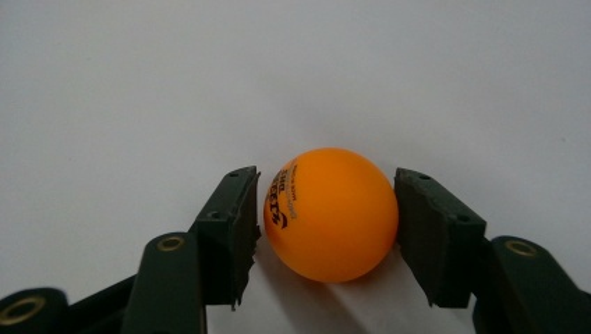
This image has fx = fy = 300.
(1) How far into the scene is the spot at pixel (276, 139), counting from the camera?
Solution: roughly 13.0 cm
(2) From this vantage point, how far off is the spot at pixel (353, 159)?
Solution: roughly 7.9 cm
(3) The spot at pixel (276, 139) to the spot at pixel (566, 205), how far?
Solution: roughly 11.2 cm
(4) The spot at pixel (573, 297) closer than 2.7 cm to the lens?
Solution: no
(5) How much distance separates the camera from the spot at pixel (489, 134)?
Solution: roughly 12.6 cm
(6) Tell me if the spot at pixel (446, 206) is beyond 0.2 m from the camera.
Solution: no
